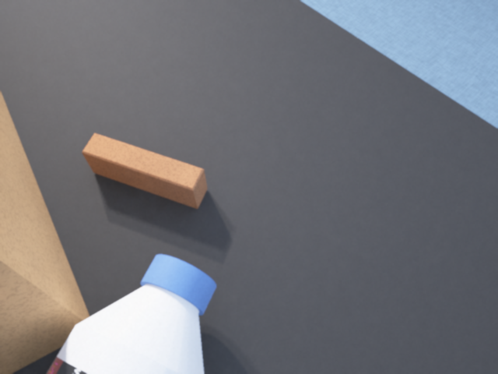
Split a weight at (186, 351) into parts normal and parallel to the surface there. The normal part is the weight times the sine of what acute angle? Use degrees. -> 32
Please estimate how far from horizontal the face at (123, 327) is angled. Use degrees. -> 33
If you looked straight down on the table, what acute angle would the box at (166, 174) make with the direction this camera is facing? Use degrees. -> 68
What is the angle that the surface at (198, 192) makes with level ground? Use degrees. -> 90
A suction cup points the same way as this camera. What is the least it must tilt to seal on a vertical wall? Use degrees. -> 61
